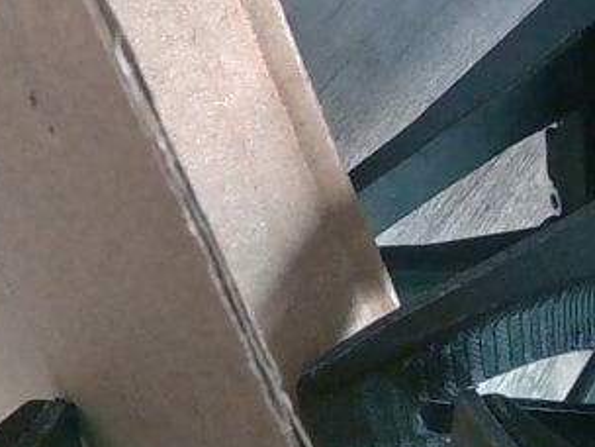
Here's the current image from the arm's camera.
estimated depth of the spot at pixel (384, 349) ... 101 mm
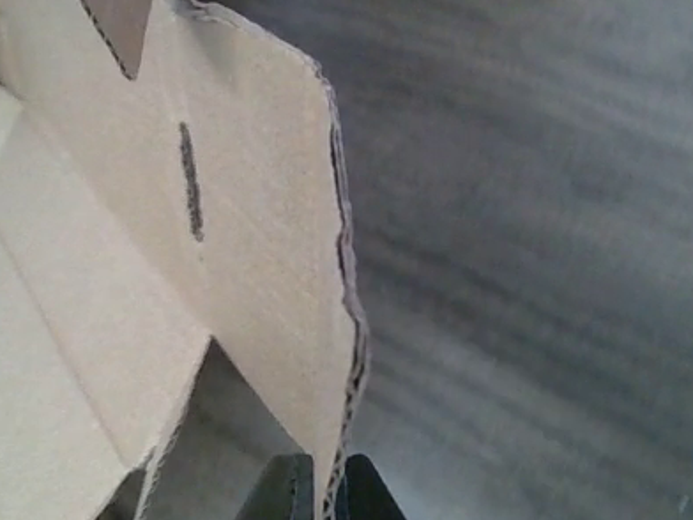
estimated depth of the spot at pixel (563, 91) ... 299 mm
